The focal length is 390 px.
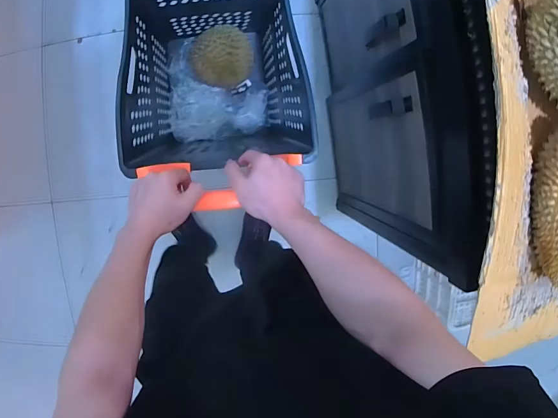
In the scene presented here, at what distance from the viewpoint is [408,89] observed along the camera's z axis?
69.6cm

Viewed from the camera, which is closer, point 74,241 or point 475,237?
point 475,237

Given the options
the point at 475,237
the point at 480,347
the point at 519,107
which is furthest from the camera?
the point at 475,237

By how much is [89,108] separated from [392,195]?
3.381ft

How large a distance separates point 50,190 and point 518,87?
137.9 cm

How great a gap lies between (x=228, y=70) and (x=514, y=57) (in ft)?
2.656

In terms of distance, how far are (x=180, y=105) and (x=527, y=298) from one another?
41.32 inches

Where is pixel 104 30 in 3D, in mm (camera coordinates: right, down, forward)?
(-599, -622, 1169)

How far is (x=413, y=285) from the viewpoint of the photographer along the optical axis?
1.423 metres

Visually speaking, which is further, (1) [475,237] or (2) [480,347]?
(1) [475,237]

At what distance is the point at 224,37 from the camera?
1.020 m

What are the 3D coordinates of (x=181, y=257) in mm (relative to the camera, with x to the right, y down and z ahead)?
(-292, 150, 1163)

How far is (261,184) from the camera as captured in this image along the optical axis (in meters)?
0.489

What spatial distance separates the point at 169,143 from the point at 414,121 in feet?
2.322

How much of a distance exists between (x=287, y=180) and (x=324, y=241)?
0.105 metres

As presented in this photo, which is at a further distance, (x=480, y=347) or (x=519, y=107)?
(x=480, y=347)

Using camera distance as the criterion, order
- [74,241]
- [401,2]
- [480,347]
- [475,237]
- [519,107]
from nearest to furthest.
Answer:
[519,107] → [480,347] → [475,237] → [401,2] → [74,241]

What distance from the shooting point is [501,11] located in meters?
0.392

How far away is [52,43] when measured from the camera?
1140 mm

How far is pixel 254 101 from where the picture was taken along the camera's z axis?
115.2 cm

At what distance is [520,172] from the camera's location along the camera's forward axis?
433mm

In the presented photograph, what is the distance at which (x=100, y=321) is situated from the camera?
34.0 cm

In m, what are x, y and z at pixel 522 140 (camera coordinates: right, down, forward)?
(0.317, -0.080, 0.430)
